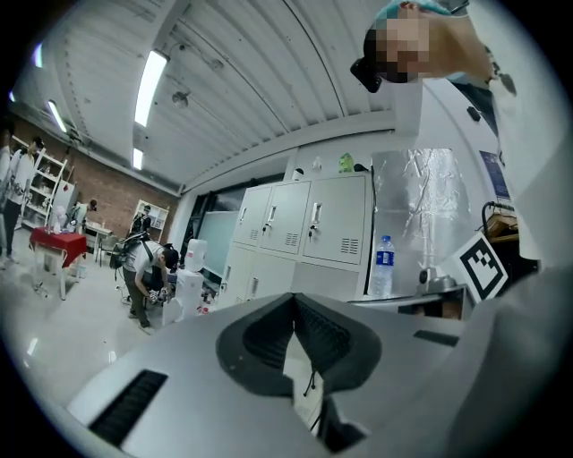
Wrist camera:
Q1. Estimate the distance from the camera to the lockers at <304, 228>. No need to be exact. Tell me briefly. Write can't see it for anything that's not in the picture.
A1. The lockers at <304, 228> sit 670 mm from the camera.

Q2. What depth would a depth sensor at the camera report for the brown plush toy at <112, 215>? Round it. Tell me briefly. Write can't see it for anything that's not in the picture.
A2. can't see it

